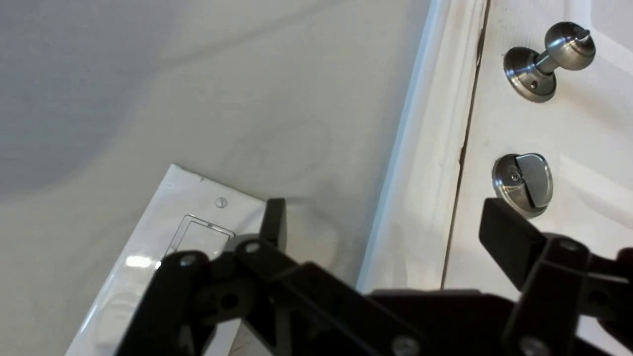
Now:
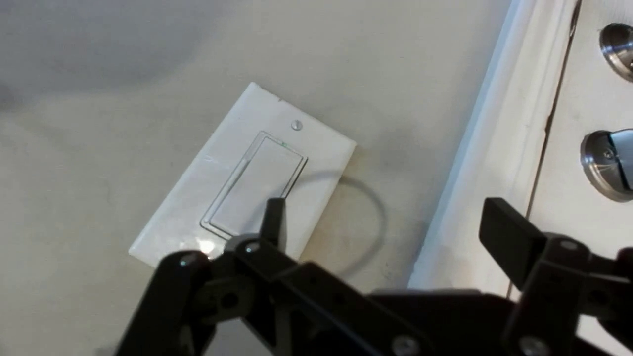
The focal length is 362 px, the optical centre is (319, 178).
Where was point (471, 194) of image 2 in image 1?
[394, 239]
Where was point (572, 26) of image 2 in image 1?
[479, 55]
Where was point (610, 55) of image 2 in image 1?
[512, 78]
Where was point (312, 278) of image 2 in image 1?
on the gripper
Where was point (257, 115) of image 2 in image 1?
[180, 199]
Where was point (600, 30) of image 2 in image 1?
[504, 55]
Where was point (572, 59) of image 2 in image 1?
[480, 87]
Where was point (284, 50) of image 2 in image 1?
[202, 125]
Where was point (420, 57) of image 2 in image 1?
[337, 110]
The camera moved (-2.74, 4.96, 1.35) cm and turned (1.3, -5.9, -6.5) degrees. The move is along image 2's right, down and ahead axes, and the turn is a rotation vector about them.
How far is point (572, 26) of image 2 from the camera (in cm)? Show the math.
Same point in image 1: (479, 55)
Lens distortion: small
Corrected for the turn = (479, 55) rotated by (-1.3, 5.9, 6.5) degrees = (538, 79)
Disparity in y = 79 - 26 = 53 px
Pixels from centre = 79 - 178 = -99 px
Depth = (focal length * move down - pixels from centre * move ahead) / disparity = (362 * 4.96 - (-99) * 1.35) / 53 = (1795.52 - (-133.65)) / 53 = 1929.17 / 53 = 36.4 cm
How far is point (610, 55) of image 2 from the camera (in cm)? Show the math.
Same point in image 1: (512, 78)
Lens distortion: small
Corrected for the turn = (512, 78) rotated by (-1.3, 5.9, 6.5) degrees = (572, 107)
Disparity in y = 107 - 55 = 52 px
Pixels from centre = 107 - 178 = -71 px
Depth = (focal length * move down - pixels from centre * move ahead) / disparity = (362 * 4.96 - (-71) * 1.35) / 52 = (1795.52 - (-95.85)) / 52 = 1891.37 / 52 = 36.4 cm
